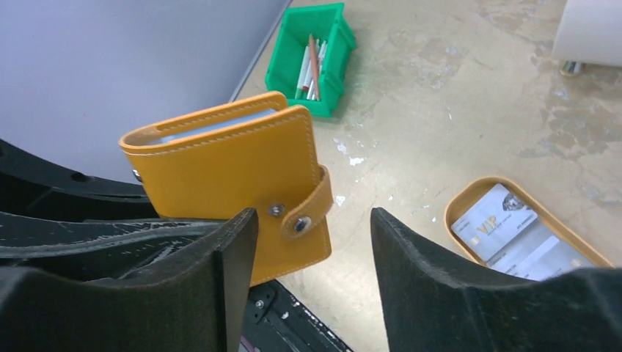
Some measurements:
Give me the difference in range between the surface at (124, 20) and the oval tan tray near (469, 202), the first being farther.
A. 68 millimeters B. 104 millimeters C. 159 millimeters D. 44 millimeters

B. 104 millimeters

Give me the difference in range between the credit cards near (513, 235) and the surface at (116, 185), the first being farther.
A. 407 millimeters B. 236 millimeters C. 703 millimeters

B. 236 millimeters

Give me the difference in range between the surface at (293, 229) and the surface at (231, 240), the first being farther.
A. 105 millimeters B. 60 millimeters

B. 60 millimeters

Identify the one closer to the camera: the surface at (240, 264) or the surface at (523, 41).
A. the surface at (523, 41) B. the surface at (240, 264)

B. the surface at (240, 264)

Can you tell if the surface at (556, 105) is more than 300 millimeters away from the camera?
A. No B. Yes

B. Yes

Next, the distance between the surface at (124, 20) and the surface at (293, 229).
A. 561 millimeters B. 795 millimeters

A. 561 millimeters

